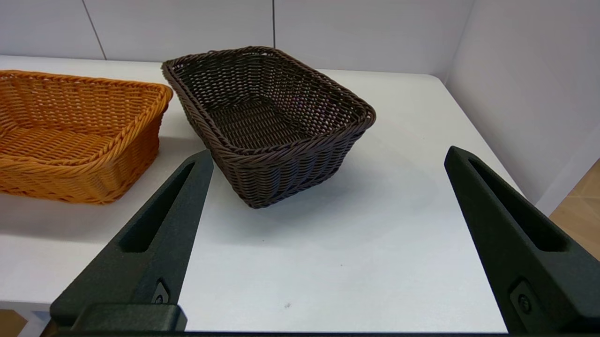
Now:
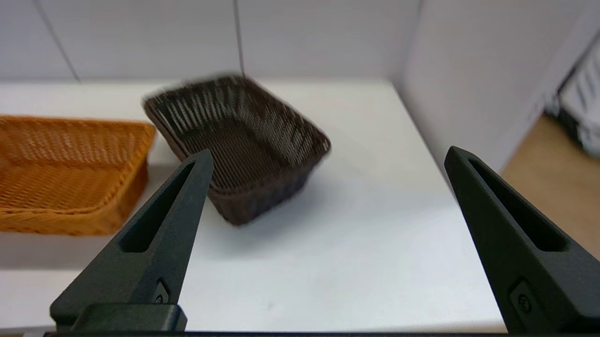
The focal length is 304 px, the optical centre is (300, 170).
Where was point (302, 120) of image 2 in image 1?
[340, 89]
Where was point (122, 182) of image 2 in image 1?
[122, 137]
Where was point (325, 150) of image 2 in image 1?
[369, 122]
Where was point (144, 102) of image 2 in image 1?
[163, 64]
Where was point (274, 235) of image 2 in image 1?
[298, 221]
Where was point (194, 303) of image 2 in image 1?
[190, 292]
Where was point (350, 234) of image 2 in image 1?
[394, 228]
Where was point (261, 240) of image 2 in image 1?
[282, 225]
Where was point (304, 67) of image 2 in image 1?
[341, 54]
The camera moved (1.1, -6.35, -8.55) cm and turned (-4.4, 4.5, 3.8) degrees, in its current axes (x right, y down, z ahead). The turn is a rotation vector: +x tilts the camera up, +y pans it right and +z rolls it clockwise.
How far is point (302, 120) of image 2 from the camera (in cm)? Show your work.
In image 1: (340, 89)
Lens distortion: small
Without the rotation = (340, 89) rotated by (4.4, -4.5, -3.8) degrees = (310, 62)
Parallax in y = 62 - 120 = -58 px
Pixels from centre = 62 - 170 = -108 px
Depth = (focal length * move down - pixels from centre * move ahead) / parallax = (304 * (-6.35) - (-108) * (-8.55)) / (-58) = (-1930.4 - 923.4) / (-58) = -2853.8 / (-58) = 49.2 cm
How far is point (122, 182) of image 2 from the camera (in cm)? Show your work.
In image 1: (122, 137)
Lens distortion: small
Without the rotation = (122, 137) rotated by (4.4, -4.5, -3.8) degrees = (84, 124)
Parallax in y = 124 - 182 = -58 px
Pixels from centre = 124 - 170 = -46 px
Depth = (focal length * move down - pixels from centre * move ahead) / parallax = (304 * (-6.35) - (-46) * (-8.55)) / (-58) = (-1930.4 - 393.3) / (-58) = -2323.7 / (-58) = 40.1 cm
